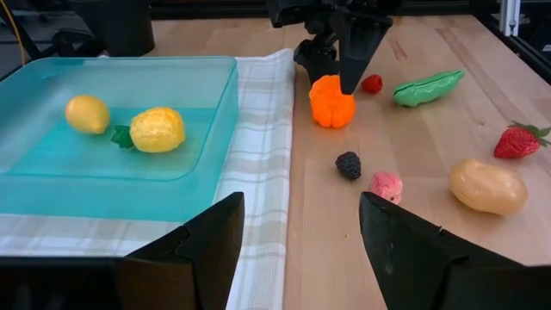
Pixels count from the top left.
> If the blackberry should be pushed toward the bumpy yellow fruit seen at [157, 134], do the fingers go on its left or right side in the camera image?
right
> Suppose the image is rotated so its left edge becomes the top edge. Would the blackberry be above or below the yellow lemon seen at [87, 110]?
below
> If the camera pans steadily, which direction, left or right, makes the bumpy yellow fruit seen at [157, 134] drop out of view soonest?
right
> Which vertical edge of the picture, right or left, is nearest to the yellow lemon?
left
